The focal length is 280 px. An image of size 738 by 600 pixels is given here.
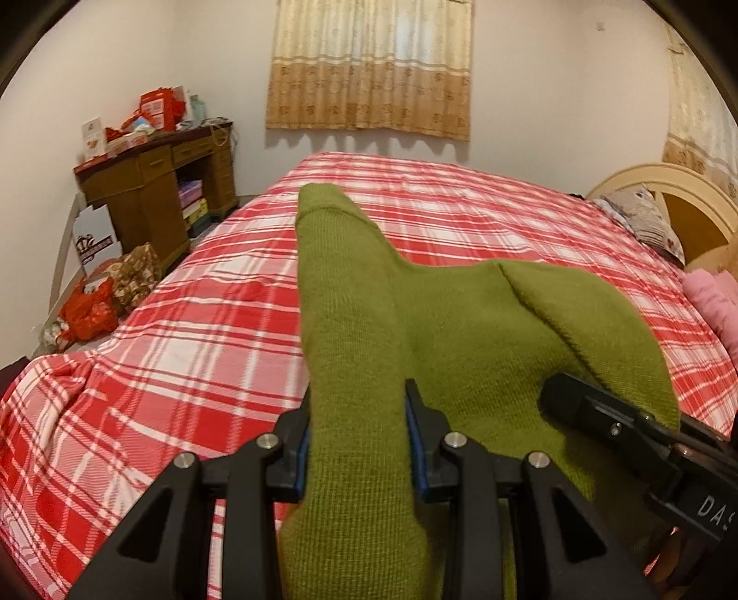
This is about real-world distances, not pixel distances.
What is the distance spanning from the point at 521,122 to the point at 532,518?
246.6cm

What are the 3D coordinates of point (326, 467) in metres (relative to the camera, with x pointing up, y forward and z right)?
(-0.044, 0.072, -0.010)

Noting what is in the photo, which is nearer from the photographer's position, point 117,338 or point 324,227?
point 324,227

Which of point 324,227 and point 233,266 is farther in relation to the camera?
point 233,266

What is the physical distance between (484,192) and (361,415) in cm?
92.7

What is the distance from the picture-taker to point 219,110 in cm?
158.0

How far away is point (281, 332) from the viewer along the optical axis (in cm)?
26.2

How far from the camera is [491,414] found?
0.11 m

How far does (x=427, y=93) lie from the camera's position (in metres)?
1.49

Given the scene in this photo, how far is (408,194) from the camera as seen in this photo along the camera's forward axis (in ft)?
2.20

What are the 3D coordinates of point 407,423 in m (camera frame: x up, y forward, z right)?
(-0.037, 0.091, 0.016)

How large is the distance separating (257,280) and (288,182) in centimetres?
54.3

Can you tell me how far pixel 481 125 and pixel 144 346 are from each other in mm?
2319

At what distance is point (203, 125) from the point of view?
138.1 cm

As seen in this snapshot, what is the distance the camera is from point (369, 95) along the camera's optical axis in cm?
150.9

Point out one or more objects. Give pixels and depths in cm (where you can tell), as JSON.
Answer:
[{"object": "desk", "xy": [151, 185], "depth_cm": 103.1}, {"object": "bed", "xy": [193, 342], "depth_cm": 24.0}, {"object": "curtain", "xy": [369, 69]}, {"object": "headboard", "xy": [683, 203]}]

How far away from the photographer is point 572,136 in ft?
4.89

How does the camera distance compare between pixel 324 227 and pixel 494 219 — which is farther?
pixel 494 219
